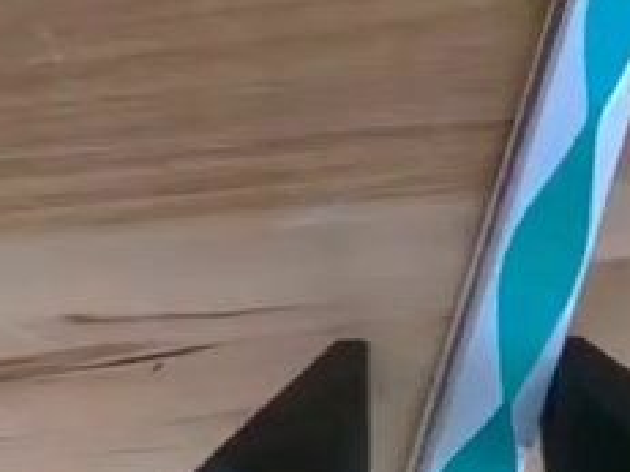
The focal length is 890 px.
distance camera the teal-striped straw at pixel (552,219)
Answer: about 9.0 centimeters
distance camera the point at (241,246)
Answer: about 9.3 centimeters
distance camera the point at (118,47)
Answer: about 8.0 centimeters
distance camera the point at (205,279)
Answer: about 9.5 centimeters
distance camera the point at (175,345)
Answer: about 9.9 centimeters
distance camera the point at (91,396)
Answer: about 10.3 centimeters
